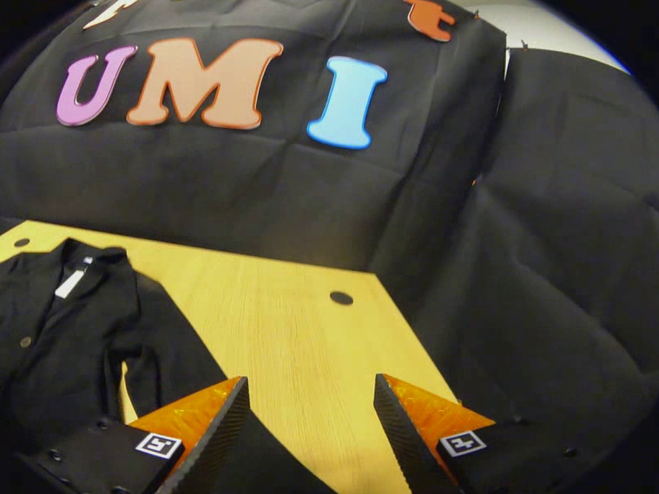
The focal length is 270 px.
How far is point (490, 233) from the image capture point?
2.461 feet

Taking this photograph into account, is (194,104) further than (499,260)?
No

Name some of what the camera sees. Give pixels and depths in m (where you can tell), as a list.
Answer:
- jacket [49,338]
- table [296,346]: 0.392 m

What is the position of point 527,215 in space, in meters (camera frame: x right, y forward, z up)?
(0.580, 0.636, 0.127)

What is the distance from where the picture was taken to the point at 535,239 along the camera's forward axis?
0.61 metres

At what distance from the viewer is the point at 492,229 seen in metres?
0.75

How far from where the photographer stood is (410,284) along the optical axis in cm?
92.4

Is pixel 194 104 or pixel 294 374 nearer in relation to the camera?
pixel 294 374

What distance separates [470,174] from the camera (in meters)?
0.79

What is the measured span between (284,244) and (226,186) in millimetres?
244

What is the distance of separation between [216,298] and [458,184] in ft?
2.60

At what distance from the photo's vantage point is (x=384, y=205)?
0.78 metres

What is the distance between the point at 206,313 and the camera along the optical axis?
0.41 meters

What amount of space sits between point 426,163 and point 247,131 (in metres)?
0.51

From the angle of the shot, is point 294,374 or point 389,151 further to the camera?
point 389,151

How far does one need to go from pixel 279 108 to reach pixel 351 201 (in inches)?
13.68

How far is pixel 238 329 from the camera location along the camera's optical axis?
393mm

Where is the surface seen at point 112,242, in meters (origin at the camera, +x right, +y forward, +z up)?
(-0.560, 0.541, 0.039)
